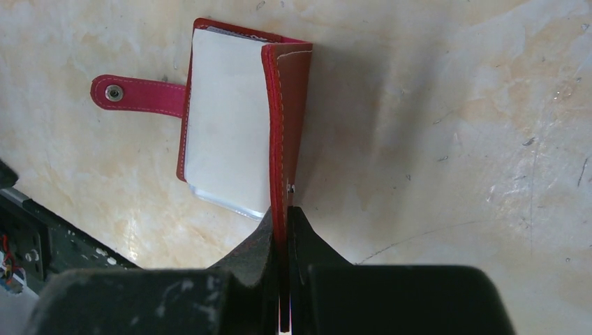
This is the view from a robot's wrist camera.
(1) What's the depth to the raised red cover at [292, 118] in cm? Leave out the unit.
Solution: 14.7
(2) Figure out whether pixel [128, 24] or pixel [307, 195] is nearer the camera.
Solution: pixel [307, 195]
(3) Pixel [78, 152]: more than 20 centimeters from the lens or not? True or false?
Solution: True.
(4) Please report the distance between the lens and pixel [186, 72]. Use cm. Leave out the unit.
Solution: 19.2
